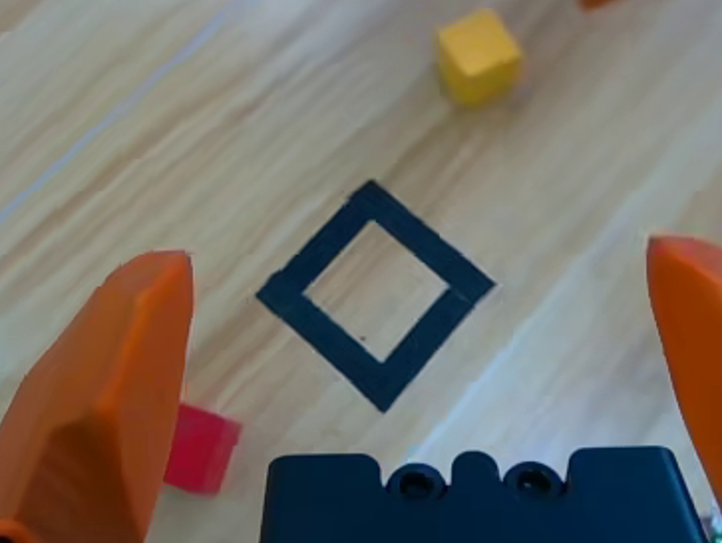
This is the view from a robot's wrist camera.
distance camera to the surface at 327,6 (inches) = 20.7
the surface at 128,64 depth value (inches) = 20.3
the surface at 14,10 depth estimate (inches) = 20.9
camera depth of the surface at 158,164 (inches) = 19.5
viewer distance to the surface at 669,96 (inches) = 19.7
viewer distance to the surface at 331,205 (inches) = 19.1
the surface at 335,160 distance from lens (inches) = 19.4
